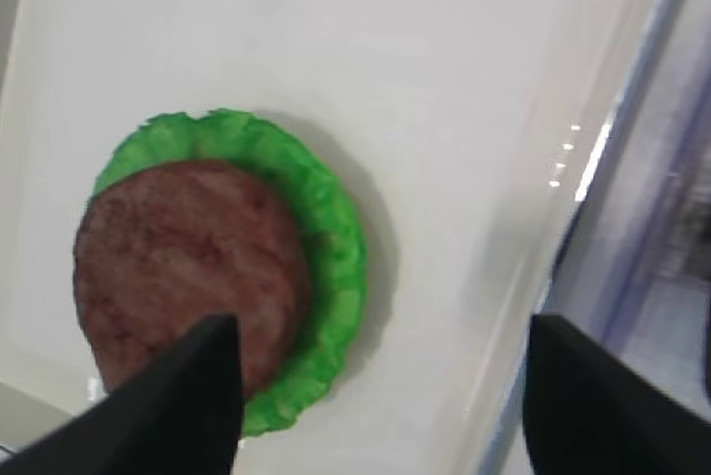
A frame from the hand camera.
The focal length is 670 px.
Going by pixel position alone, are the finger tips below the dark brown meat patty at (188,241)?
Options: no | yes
yes

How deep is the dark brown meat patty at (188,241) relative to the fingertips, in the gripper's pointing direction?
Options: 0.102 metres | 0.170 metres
0.102 metres

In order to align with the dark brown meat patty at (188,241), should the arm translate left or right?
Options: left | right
left

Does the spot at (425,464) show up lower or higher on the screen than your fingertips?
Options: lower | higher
lower

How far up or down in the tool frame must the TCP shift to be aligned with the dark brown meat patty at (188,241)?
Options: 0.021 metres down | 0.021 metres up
0.021 metres down

